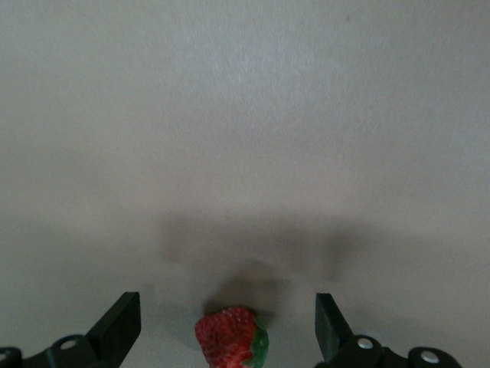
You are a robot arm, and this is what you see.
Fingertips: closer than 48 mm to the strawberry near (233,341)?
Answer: yes
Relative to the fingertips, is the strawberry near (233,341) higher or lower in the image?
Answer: lower
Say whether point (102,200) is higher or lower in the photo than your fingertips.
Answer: higher
